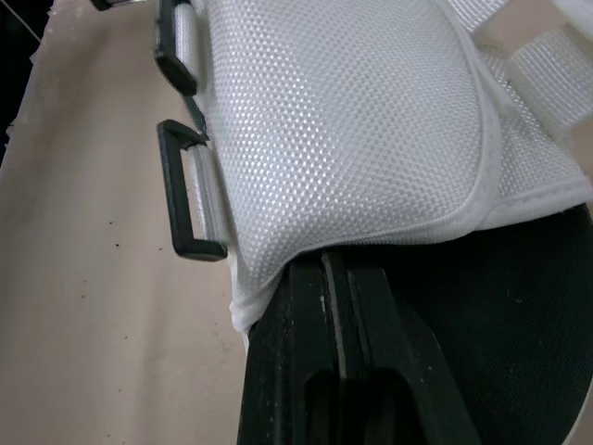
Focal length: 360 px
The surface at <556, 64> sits 9.4 centimeters from the camera.
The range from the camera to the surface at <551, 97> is 9.4 centimeters.
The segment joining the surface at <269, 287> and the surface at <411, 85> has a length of 5.6 centimeters.
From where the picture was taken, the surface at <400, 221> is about 7.2 centimeters away.
